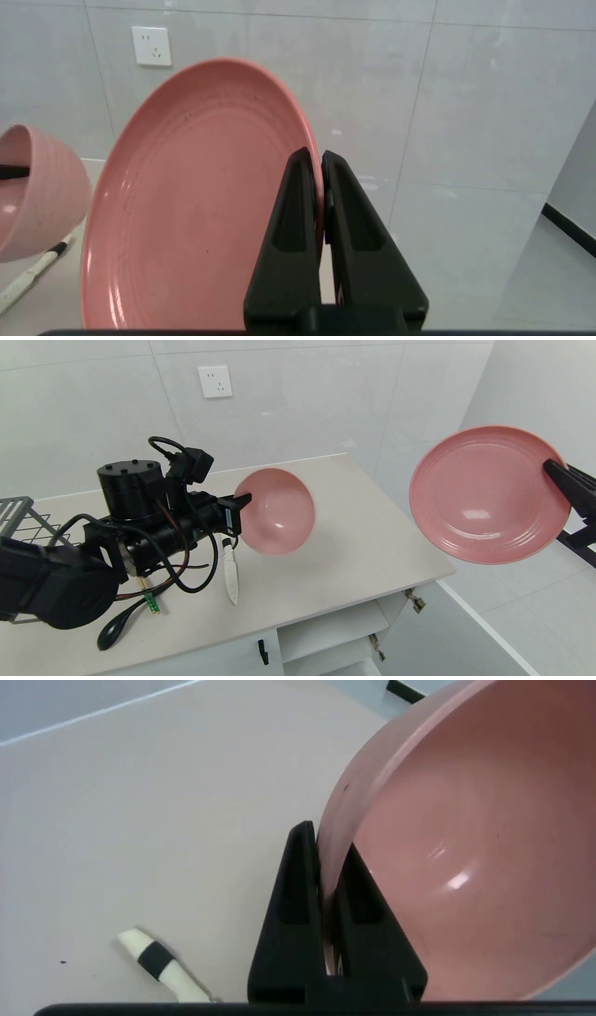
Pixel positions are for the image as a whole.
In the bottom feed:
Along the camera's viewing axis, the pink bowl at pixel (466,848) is 163 mm out.
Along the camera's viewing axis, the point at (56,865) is 336 mm out.
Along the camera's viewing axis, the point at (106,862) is 345 mm out.
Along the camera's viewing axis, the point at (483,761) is 139 mm out.
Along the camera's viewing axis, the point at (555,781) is 136 mm out.
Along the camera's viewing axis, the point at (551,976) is 140 mm out.
